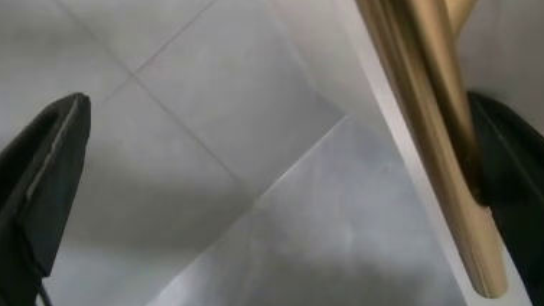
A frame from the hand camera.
1. Which of the spot at 201,106 and the spot at 35,31 is at the front, depth-wise?
spot at 35,31
2. How far away from the viewer does the spot at 199,165 sit, in cm? Number only.
75.4
3. camera to the spot at 348,186 longer than camera to the spot at 158,150?
yep
